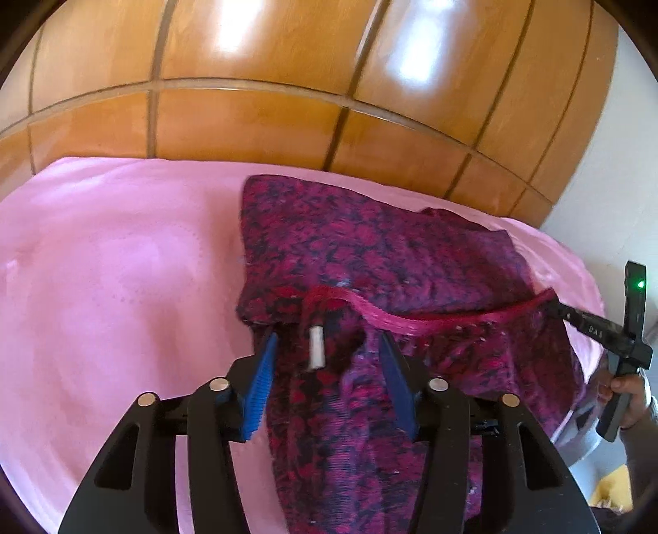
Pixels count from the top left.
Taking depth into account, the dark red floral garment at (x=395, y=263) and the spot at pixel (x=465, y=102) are 58.1 cm apart.
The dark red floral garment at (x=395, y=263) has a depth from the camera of 21.2 cm.
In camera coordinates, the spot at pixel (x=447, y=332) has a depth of 18.3 cm.
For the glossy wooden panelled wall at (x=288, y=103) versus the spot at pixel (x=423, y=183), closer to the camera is the glossy wooden panelled wall at (x=288, y=103).
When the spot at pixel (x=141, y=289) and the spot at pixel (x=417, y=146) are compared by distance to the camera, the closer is the spot at pixel (x=141, y=289).
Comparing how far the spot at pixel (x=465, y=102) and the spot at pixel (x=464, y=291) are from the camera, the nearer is the spot at pixel (x=464, y=291).
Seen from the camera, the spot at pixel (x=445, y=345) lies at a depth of 17.6 cm.
